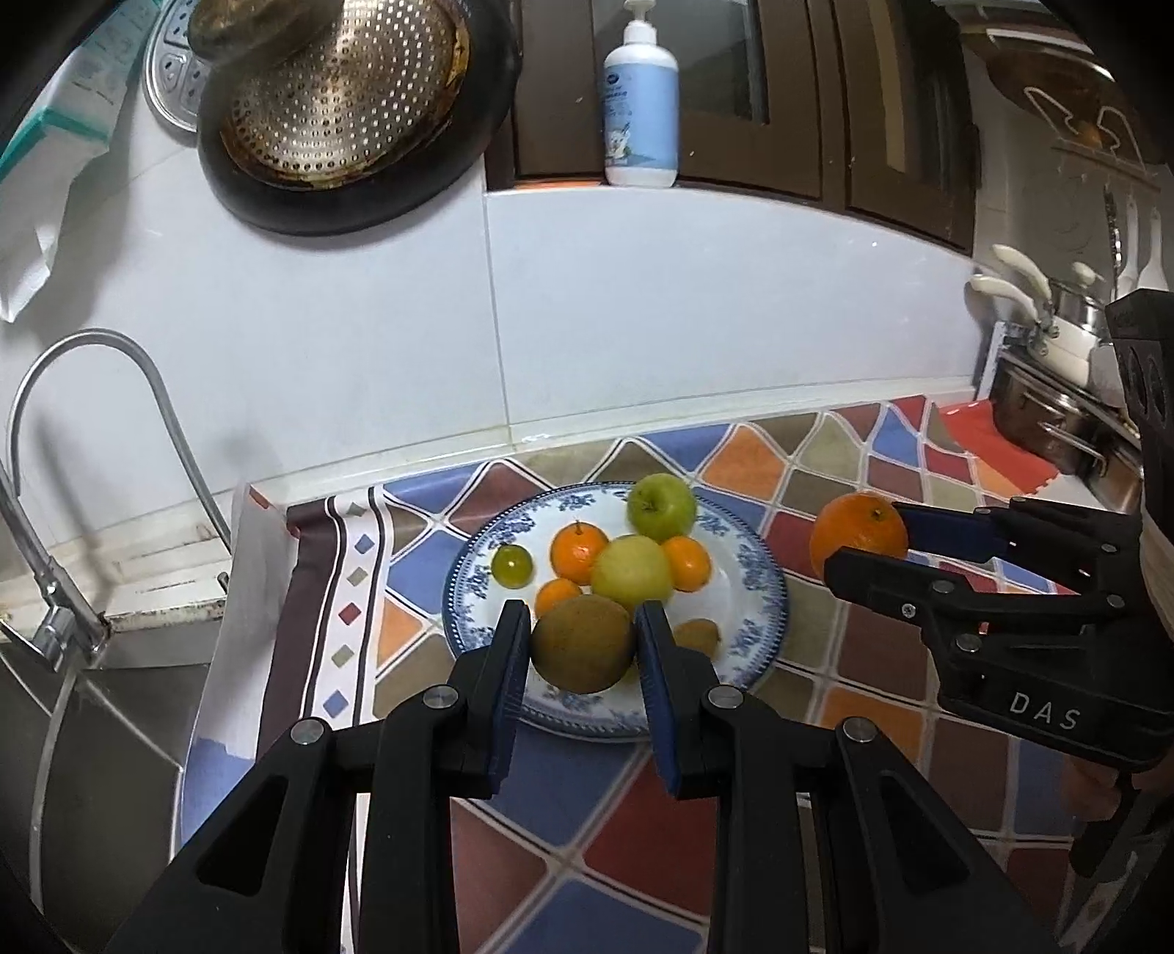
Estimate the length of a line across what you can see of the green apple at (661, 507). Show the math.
True size ≈ 4.9 cm
Opposite edges: (627, 519), (694, 496)
Size in pixels = √((694 - 627)² + (519 - 496)²) = 71 px
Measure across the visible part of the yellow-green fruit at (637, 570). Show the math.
True size ≈ 4.6 cm
Opposite edges: (590, 583), (669, 562)
Size in pixels = √((669 - 590)² + (583 - 562)²) = 82 px
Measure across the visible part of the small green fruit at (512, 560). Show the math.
True size ≈ 2.9 cm
Opposite edges: (510, 588), (514, 545)
Size in pixels = √((514 - 510)² + (588 - 545)²) = 43 px
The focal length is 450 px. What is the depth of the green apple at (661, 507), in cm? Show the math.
Depth = focal length × true size / size in pixels = 450 × 4.9 / 71 = 31.1 cm
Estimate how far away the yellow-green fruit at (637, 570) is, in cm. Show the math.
Depth = focal length × true size / size in pixels = 450 × 4.6 / 82 = 25.2 cm
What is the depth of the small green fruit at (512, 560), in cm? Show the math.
Depth = focal length × true size / size in pixels = 450 × 2.9 / 43 = 30.3 cm
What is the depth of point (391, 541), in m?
0.341
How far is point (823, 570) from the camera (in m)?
0.142
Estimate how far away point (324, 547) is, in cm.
32.8
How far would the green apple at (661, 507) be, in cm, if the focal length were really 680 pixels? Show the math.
Depth = focal length × true size / size in pixels = 680 × 4.9 / 71 = 46.9 cm
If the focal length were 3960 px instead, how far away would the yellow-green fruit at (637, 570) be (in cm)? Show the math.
Depth = focal length × true size / size in pixels = 3960 × 4.6 / 82 = 222.1 cm
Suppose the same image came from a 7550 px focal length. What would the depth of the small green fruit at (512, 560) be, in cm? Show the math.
Depth = focal length × true size / size in pixels = 7550 × 2.9 / 43 = 509.2 cm
